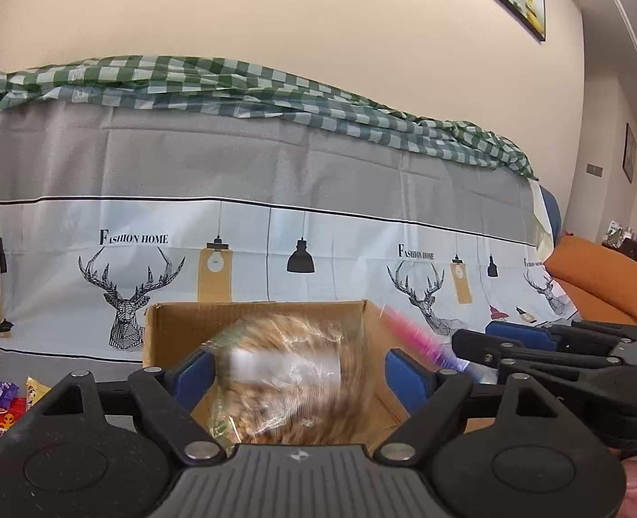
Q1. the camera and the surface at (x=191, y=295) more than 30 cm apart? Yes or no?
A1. yes

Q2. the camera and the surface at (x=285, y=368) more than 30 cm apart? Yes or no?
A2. no

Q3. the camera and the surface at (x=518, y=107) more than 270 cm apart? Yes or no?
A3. no

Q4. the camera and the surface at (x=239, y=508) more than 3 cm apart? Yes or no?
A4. yes

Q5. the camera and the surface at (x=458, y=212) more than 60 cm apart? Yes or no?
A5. yes

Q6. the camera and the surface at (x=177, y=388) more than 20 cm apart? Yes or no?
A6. no

